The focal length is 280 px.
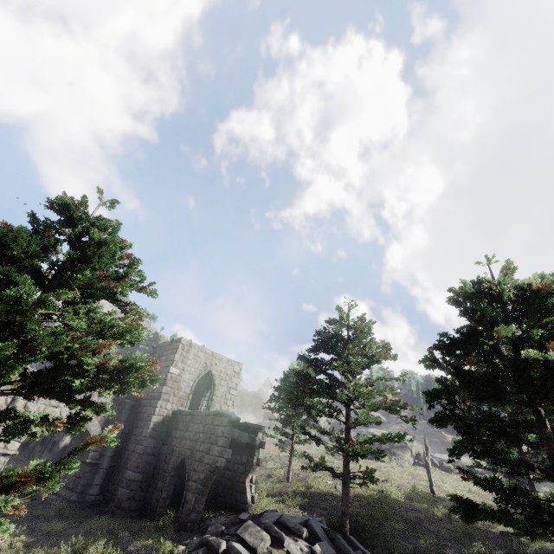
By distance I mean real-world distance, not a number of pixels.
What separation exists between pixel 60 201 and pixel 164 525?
15135mm

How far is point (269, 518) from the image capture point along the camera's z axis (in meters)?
11.7

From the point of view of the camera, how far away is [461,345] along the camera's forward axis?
8.68 meters

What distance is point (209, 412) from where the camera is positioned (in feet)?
50.3

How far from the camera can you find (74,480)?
51.5 feet

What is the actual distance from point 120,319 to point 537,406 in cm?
1041

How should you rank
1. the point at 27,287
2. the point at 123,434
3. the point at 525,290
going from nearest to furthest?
1. the point at 27,287
2. the point at 525,290
3. the point at 123,434

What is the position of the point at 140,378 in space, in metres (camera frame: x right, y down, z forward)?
(-3.01, 2.24, 6.11)

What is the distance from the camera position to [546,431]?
6.57m

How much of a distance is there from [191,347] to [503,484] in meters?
17.8

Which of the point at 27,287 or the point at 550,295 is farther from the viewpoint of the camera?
the point at 550,295

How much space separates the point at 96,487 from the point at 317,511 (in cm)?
1260

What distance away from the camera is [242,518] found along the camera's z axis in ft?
37.9

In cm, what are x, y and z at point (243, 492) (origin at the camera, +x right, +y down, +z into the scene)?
(-182, 1173, 1510)

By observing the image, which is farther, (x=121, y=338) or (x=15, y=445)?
(x=15, y=445)

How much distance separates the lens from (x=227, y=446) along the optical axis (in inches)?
536

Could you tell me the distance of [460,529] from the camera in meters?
15.4

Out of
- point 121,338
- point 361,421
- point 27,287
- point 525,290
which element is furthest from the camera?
point 361,421

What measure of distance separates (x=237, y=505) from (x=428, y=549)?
921 centimetres

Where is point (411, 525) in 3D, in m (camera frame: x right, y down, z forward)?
(7.25, 13.35, 14.91)

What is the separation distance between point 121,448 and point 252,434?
856 centimetres

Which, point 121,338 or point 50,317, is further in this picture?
point 50,317

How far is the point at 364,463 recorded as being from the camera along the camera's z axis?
31812 millimetres
